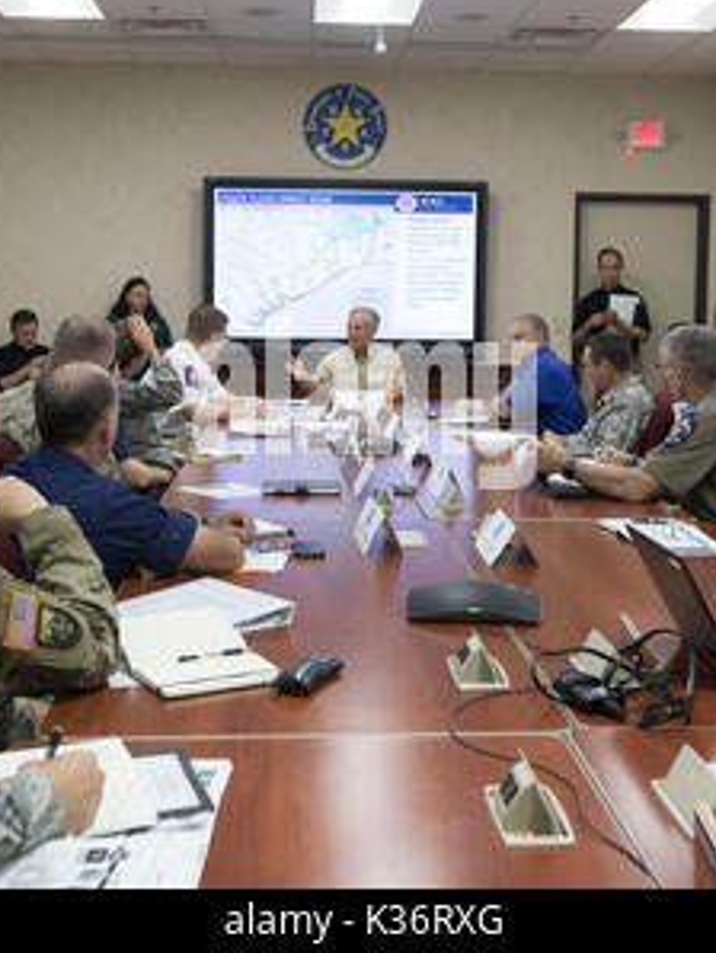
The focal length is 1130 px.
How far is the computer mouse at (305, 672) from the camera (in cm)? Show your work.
Edge pixels: (280, 694), (338, 657)
True size ≈ 10.5 cm
Apparent size = sqrt((338 - 280)^2 + (694 - 657)^2) = 69 px
Depth = focal length * true size / apparent size = 1130 * 10.5 / 69 = 172.0 cm
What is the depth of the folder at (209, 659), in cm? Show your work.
Edge pixels: (132, 679), (274, 663)
True size ≈ 23.0 cm
Apparent size = sqrt((274 - 132)^2 + (679 - 663)^2) = 143 px
Depth = focal length * true size / apparent size = 1130 * 23.0 / 143 = 181.7 cm
